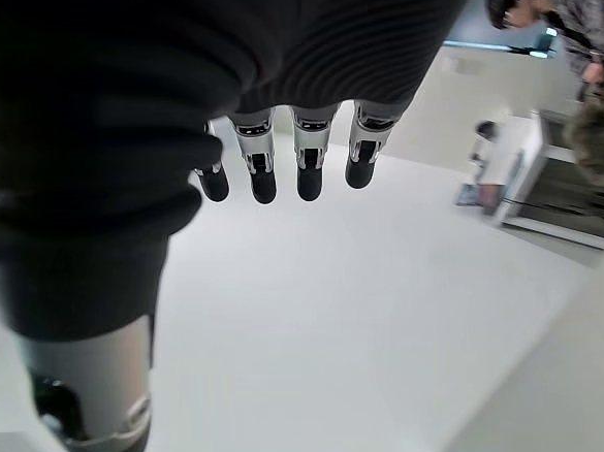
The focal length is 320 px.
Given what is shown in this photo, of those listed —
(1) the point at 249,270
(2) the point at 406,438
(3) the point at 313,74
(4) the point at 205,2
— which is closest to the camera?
(4) the point at 205,2

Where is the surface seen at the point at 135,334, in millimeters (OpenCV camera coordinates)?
(-32, 21, 61)

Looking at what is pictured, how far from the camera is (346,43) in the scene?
7.1cm

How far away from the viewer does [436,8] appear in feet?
0.21

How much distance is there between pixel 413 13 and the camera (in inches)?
2.54

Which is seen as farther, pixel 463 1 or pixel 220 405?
pixel 220 405

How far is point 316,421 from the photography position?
30.97 inches

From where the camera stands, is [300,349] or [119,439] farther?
[300,349]

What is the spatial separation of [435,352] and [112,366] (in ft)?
3.42

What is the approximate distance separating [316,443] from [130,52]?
88.8cm

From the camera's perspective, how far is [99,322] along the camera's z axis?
0.180 ft

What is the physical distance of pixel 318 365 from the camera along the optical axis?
0.89 meters

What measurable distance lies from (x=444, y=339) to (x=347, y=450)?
44.1cm

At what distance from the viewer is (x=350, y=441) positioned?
0.76 metres

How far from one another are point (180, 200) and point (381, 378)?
3.123 feet

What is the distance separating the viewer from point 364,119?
0.12 m

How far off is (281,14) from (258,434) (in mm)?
885

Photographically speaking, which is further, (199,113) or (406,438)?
(406,438)

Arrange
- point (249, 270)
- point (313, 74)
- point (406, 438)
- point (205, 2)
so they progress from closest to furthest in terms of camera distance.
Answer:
1. point (205, 2)
2. point (313, 74)
3. point (406, 438)
4. point (249, 270)

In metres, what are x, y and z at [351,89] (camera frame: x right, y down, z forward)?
(0.012, -0.034, 0.085)

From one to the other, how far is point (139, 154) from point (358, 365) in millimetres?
961

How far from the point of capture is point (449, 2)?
2.51 inches

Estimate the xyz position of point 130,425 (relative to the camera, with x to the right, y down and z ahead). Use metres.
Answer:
(-0.035, 0.041, 0.064)
